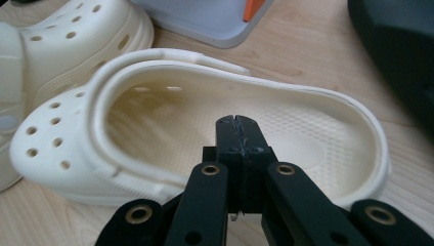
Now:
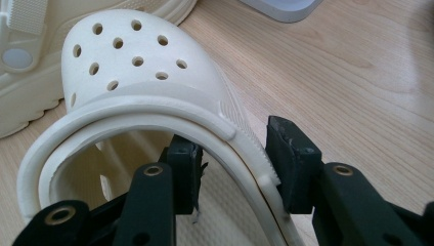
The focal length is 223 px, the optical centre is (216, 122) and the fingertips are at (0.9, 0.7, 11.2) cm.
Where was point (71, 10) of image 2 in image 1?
[43, 76]
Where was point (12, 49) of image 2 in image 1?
[1, 117]
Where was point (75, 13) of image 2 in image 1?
[48, 78]
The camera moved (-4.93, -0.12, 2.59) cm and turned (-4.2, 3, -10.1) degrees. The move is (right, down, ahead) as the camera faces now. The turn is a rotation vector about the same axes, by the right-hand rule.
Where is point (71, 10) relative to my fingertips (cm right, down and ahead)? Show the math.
In image 1: (43, 76)
Lens distortion: small
With the camera's turn undone = (43, 76) rotated by (4.2, -3, 10.1) degrees = (32, 23)
Disparity in x = 32 - 71 = -39 px
Pixels from centre = 32 - 216 = -184 px
Depth = (focal length * move right - pixels from centre * move ahead) / disparity = (223 * (-4.93) - (-184) * 2.59) / (-39) = (-1099.39 - (-476.56)) / (-39) = -622.83 / (-39) = 16.0 cm
Right of the camera = (x - centre x) * depth / focal length = (71 - 216) * 16.0 / 223 = -10.4 cm
Down from the camera = (y - centre y) * depth / focal length = (10 - 122) * 16.0 / 223 = -8.0 cm
From the fingertips = (right, down, depth) - fingertips = (-10.4, -8.0, 16.0) - (0.9, 0.7, 11.2) = (-11.3, -8.7, 4.8) cm
Between the fingers? no
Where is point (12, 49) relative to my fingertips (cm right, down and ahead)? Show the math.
In image 1: (1, 117)
Lens distortion: small
With the camera's turn undone = (1, 117) rotated by (4.2, -3, 10.1) degrees = (-19, 59)
Disparity in x = -19 - 12 = -31 px
Pixels from centre = -19 - 216 = -235 px
Depth = (focal length * move right - pixels from centre * move ahead) / disparity = (223 * (-4.93) - (-235) * 2.59) / (-31) = (-1099.39 - (-608.65)) / (-31) = -490.74 / (-31) = 15.8 cm
Right of the camera = (x - centre x) * depth / focal length = (12 - 216) * 15.8 / 223 = -14.5 cm
Down from the camera = (y - centre y) * depth / focal length = (49 - 122) * 15.8 / 223 = -5.2 cm
From the fingertips = (right, down, depth) - fingertips = (-14.5, -5.2, 15.8) - (0.9, 0.7, 11.2) = (-15.4, -5.9, 4.6) cm
Between the fingers? no
